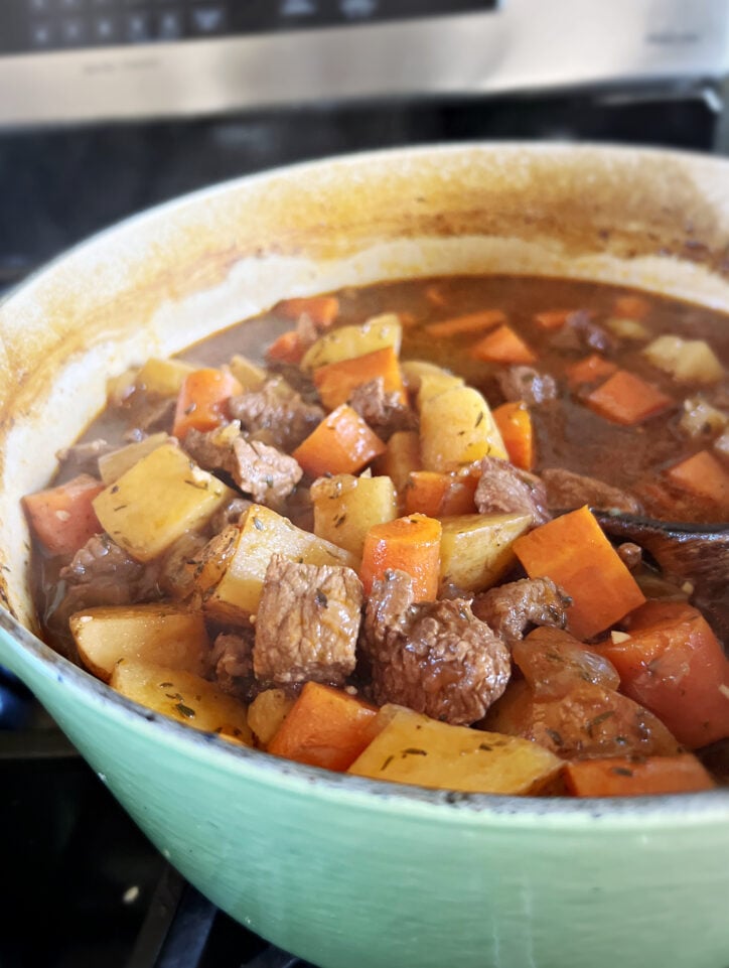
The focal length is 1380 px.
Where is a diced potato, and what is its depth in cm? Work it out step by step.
Pixel: (454, 756)
Opposite edges: (368, 746), (559, 771)
Apparent size = √((559 - 368)² + (771 - 746)²) = 193 px
True size ≈ 3.8 cm
Depth = focal length · true size / apparent size = 1380 · 3.8 / 193 = 27.2 cm
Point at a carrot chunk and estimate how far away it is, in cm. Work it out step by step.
Pixel: (636, 777)
Opposite edges: (564, 779), (709, 775)
Apparent size = √((709 - 564)² + (779 - 775)²) = 145 px
True size ≈ 2.9 cm
Depth = focal length · true size / apparent size = 1380 · 2.9 / 145 = 27.6 cm
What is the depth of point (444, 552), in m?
0.35
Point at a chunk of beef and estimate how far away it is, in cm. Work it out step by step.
Pixel: (581, 722)
Opposite edges: (490, 710), (674, 738)
Apparent size = √((674 - 490)² + (738 - 710)²) = 186 px
True size ≈ 4.0 cm
Depth = focal length · true size / apparent size = 1380 · 4.0 / 186 = 29.7 cm
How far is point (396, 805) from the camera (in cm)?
22.4
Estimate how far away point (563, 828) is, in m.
0.22
